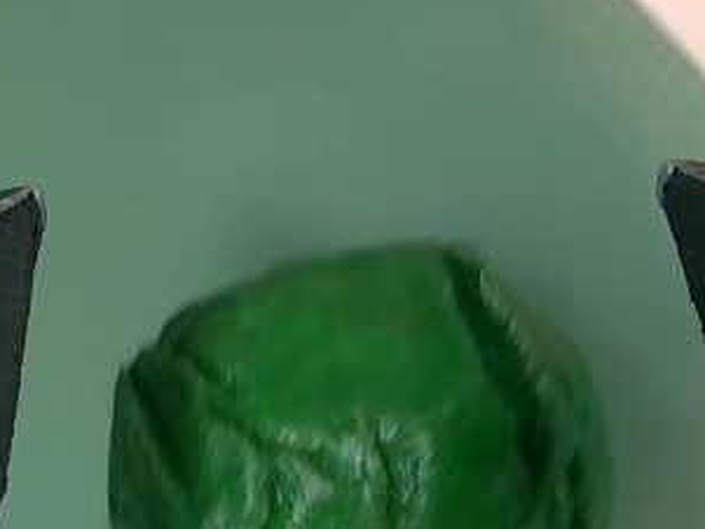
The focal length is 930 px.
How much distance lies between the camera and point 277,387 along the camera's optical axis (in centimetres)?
10.5

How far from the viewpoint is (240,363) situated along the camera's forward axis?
0.107 metres

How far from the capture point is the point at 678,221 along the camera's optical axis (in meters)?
0.103

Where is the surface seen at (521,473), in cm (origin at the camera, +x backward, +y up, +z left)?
(-10.8, -2.3, -1.8)

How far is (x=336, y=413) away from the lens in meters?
0.103

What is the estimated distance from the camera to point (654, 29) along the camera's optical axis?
20.3 centimetres

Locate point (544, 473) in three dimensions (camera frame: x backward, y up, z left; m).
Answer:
(-0.109, -0.023, -0.021)

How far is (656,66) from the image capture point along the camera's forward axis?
0.198m

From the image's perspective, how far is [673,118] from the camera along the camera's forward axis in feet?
0.623

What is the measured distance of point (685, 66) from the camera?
198 mm

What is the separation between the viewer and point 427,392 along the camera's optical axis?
0.106m
